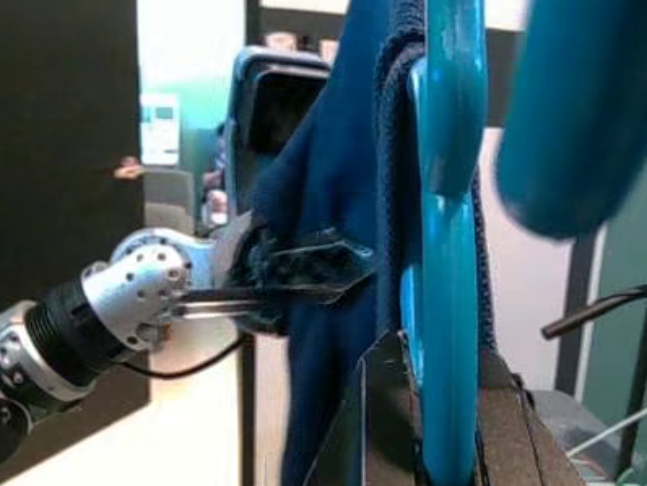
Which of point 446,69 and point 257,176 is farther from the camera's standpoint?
point 257,176

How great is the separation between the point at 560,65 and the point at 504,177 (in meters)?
0.01

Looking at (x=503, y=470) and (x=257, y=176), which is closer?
(x=503, y=470)

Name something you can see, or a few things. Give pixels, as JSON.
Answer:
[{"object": "hanger", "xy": [451, 205]}]

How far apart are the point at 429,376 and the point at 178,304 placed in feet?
0.99

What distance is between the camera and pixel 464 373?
0.07m

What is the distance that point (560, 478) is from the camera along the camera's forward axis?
7.0 centimetres

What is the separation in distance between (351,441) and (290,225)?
0.19m

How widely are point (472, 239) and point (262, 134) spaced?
24.6cm

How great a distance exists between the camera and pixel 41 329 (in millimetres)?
378

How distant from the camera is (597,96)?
0.06 metres

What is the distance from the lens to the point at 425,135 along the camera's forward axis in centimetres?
7.3

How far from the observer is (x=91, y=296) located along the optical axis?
372 mm

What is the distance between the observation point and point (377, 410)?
0.253 ft

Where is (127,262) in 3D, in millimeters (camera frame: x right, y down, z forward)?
(-104, 10, 367)

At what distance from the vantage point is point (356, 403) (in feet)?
0.26

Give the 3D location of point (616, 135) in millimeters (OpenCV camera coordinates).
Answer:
(28, -10, 62)

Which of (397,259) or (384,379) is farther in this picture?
(397,259)
